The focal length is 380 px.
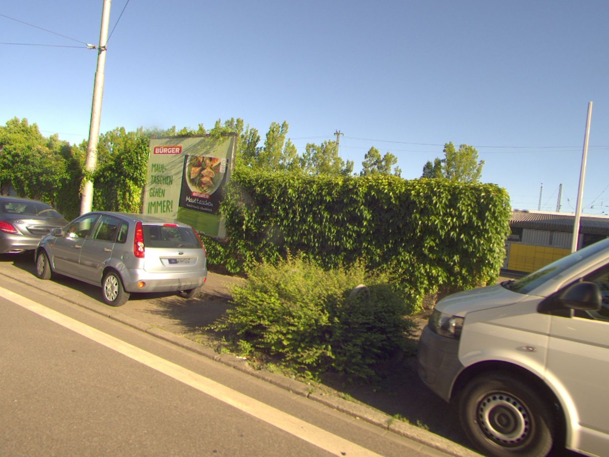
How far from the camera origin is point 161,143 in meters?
11.5

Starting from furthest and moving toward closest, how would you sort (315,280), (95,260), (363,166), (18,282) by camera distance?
(363,166)
(18,282)
(95,260)
(315,280)

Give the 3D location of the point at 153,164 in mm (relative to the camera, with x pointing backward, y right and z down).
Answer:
(-11653, -4566, -1857)

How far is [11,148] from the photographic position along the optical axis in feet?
54.1

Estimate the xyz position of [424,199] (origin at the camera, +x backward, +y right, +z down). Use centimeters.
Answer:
(-683, 220, -51)

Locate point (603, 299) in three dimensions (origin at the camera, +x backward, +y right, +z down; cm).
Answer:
(-237, 195, 45)

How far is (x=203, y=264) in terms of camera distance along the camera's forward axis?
690 centimetres

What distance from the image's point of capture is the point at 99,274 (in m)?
6.35

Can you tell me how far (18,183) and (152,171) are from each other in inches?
333

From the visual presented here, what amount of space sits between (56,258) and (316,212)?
5021mm

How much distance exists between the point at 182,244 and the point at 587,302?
5781 millimetres

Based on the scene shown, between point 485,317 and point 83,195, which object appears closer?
point 485,317

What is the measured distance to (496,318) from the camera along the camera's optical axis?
297 centimetres

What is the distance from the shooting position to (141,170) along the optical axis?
11702mm

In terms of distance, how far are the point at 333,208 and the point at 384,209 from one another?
1190 millimetres

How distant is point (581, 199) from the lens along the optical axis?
11.2 meters

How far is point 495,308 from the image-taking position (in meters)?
3.00

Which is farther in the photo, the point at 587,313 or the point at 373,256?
the point at 373,256

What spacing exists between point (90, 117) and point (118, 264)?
901 centimetres

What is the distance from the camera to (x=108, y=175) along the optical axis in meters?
12.4

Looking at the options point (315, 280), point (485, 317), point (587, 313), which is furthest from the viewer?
point (315, 280)

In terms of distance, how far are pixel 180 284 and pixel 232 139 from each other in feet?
15.5

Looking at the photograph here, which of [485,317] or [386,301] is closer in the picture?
[485,317]
